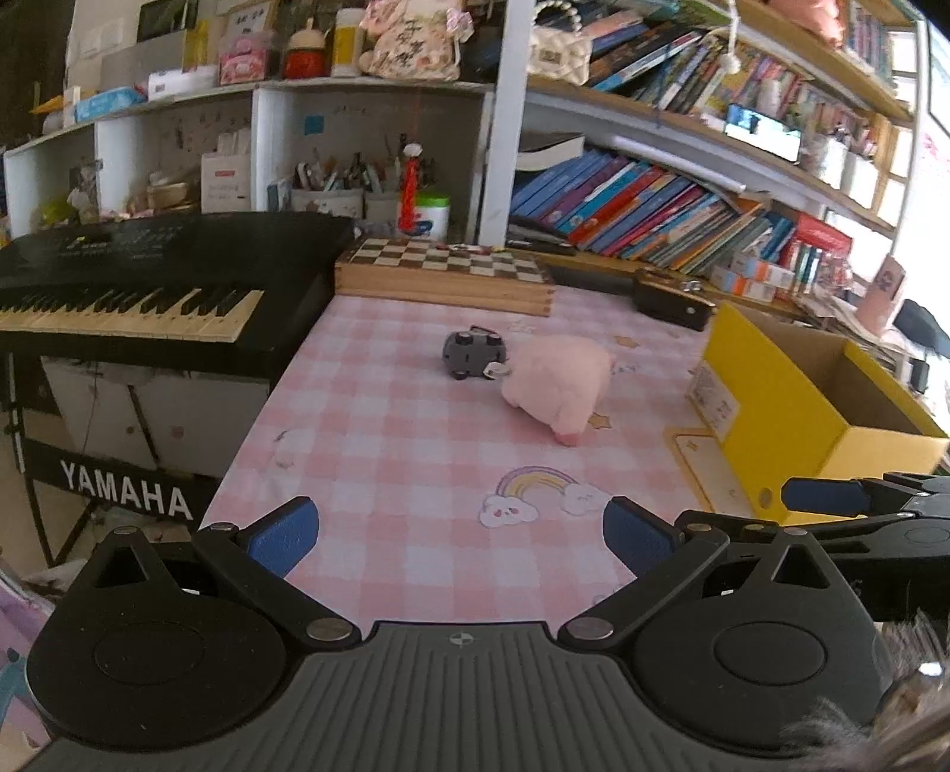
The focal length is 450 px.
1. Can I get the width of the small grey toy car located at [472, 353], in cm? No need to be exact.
6 cm
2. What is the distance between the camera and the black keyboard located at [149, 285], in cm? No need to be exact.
50 cm
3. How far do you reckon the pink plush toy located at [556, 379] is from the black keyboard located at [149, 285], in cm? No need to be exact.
55 cm
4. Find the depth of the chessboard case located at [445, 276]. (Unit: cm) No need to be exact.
55 cm
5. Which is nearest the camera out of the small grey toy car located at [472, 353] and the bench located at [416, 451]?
the bench
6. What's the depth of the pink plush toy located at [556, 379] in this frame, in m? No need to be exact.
0.34 m
